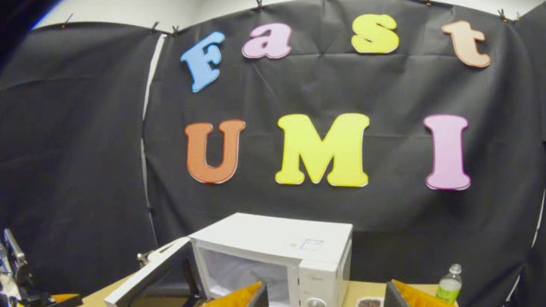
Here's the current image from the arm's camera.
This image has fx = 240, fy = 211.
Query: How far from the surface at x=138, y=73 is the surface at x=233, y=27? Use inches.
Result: 20.7
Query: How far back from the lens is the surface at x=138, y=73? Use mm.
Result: 1024
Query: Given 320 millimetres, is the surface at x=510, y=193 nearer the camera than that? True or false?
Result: False
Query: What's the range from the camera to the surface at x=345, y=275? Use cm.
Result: 53.4
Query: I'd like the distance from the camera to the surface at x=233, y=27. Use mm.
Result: 1035
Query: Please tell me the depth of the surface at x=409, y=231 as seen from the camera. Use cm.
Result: 68.5
